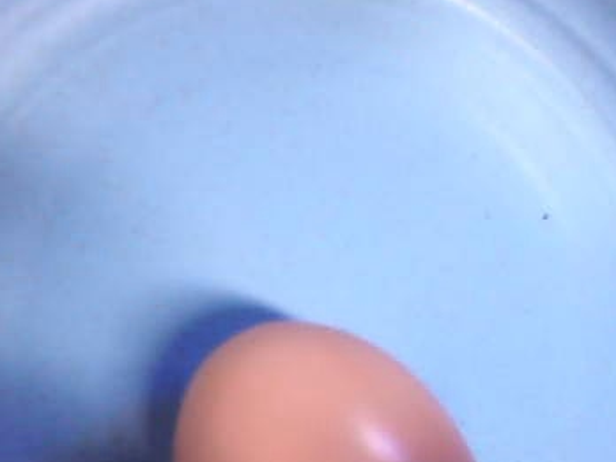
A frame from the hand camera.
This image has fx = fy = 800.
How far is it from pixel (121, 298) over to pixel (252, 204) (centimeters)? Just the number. 3.2
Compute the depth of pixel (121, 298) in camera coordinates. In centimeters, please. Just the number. 15.0
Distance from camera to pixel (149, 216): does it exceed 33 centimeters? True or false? False
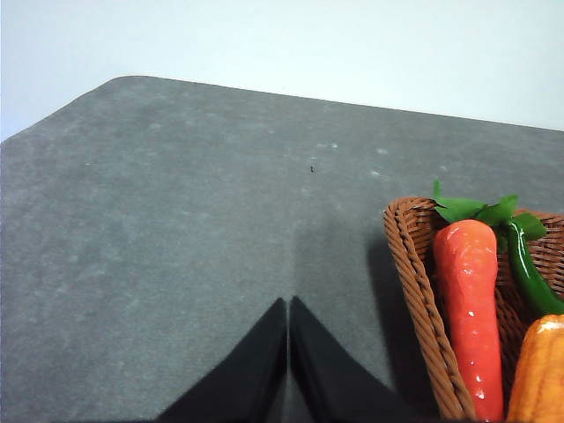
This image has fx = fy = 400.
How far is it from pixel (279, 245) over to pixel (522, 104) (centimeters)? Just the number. 59.4
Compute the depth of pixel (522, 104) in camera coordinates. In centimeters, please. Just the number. 71.3
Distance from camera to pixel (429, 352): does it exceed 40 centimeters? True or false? False
